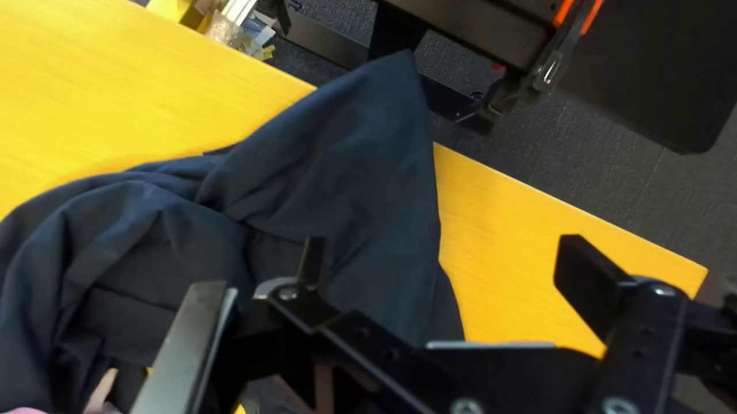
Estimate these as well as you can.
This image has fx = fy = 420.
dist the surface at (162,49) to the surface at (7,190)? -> ~18.2 cm
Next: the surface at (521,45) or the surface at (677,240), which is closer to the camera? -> The surface at (521,45) is the nearer one.
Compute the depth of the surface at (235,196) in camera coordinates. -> Depth: 36.6 cm.
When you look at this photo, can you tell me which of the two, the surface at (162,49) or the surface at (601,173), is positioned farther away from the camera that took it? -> Farther: the surface at (601,173)
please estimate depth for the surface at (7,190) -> Around 36.5 cm.
